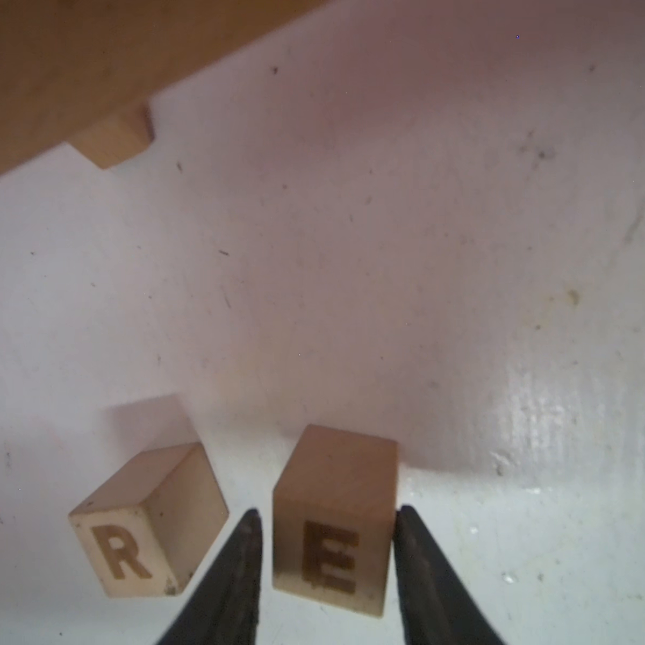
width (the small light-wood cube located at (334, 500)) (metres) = 0.029
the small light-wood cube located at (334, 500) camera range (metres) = 0.087
